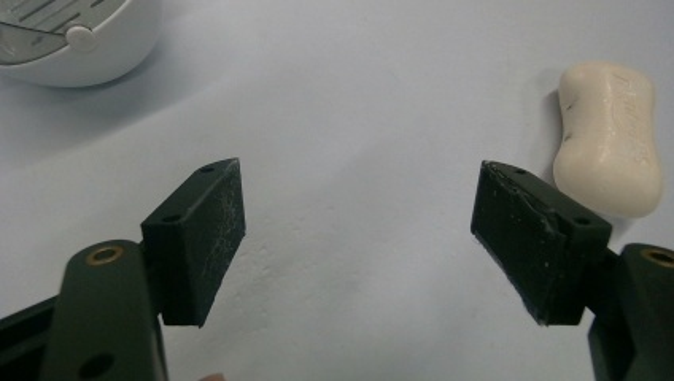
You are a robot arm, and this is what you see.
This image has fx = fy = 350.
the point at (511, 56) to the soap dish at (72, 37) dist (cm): 24.1
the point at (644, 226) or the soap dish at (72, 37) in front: soap dish at (72, 37)
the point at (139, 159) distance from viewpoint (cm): 17.2
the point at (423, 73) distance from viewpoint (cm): 21.3
